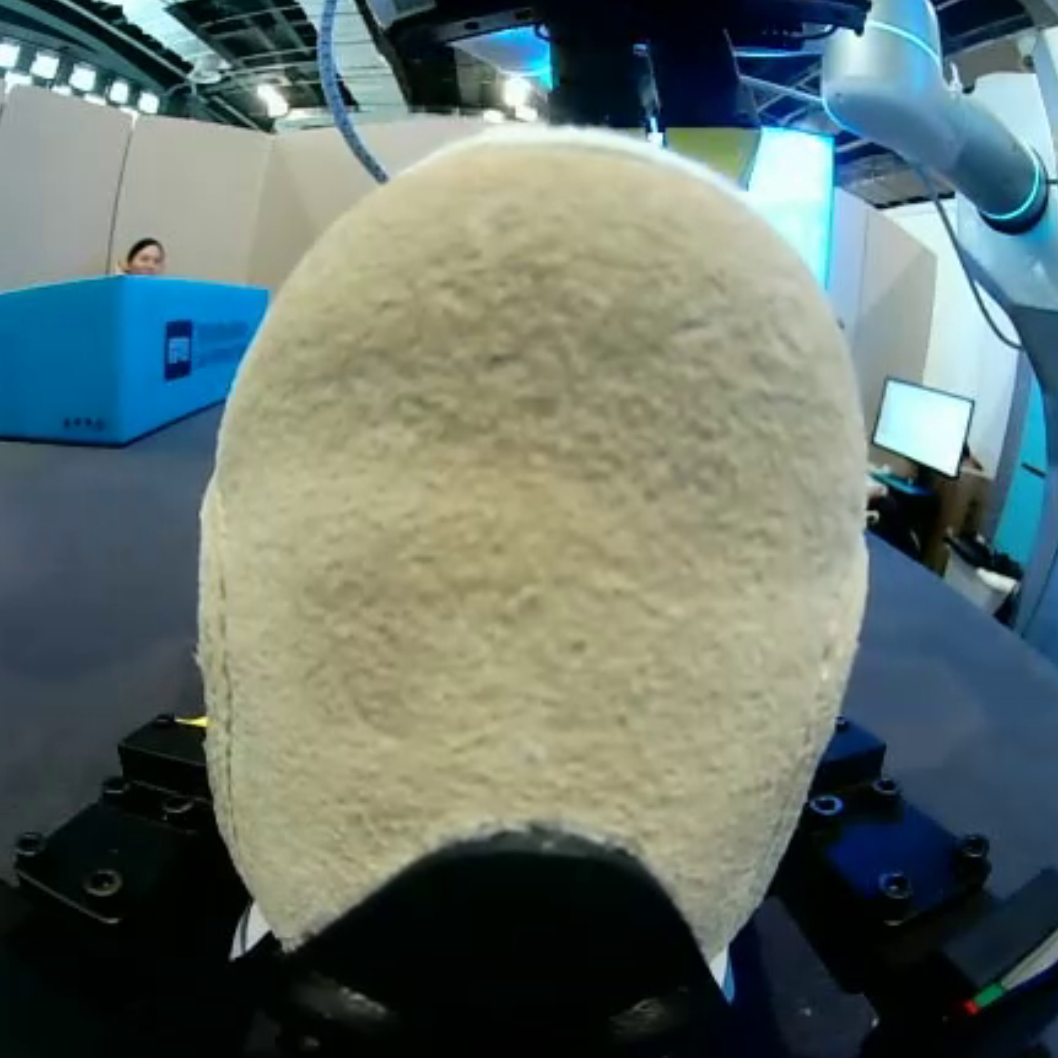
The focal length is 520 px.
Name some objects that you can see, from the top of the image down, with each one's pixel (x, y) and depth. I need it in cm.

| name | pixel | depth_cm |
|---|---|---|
| computer monitor | [789, 175] | 137.2 |
| computer monitor | [924, 425] | 185.2 |

